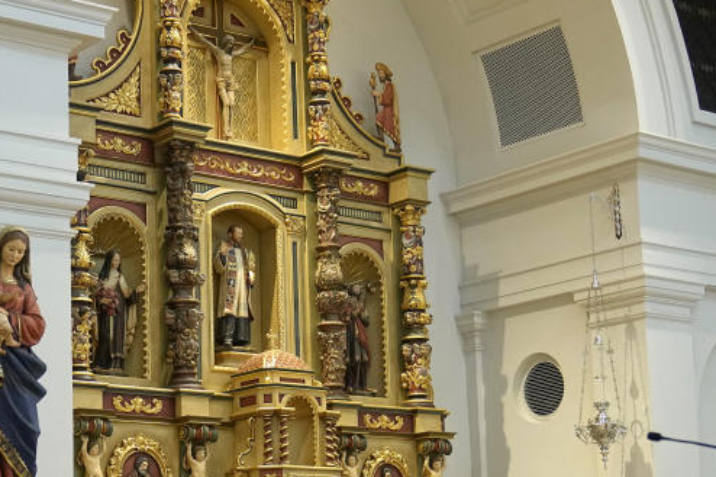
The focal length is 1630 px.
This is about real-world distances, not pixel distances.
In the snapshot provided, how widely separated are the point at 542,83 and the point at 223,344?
4.76 meters

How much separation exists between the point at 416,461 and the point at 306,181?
124 inches

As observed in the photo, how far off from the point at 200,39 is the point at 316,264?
2.58m

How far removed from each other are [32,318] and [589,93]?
955 cm

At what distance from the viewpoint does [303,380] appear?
50.9 feet

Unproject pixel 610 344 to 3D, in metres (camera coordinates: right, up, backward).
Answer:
(2.64, -1.10, -16.92)

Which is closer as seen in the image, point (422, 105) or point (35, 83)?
point (35, 83)

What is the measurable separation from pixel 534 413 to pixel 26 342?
9574mm

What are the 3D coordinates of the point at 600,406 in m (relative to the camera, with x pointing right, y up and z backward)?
(2.44, -1.69, -16.23)

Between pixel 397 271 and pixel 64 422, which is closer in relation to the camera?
pixel 64 422

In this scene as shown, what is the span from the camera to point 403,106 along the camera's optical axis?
61.0 ft

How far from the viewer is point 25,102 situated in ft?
42.5

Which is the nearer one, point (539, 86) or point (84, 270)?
point (84, 270)

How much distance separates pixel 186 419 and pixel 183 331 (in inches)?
33.6

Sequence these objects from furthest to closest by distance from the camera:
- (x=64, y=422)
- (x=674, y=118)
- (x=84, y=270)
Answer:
(x=674, y=118) → (x=84, y=270) → (x=64, y=422)

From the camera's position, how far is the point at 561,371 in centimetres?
1749

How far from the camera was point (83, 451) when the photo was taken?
573 inches

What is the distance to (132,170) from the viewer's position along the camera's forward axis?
51.9ft

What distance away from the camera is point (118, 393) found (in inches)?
589

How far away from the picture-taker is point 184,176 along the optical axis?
51.7 feet

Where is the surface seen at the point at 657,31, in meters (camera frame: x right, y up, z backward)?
(3.19, 2.20, -17.38)

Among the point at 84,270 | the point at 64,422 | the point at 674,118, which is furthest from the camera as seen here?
the point at 674,118

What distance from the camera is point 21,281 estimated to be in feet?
30.9
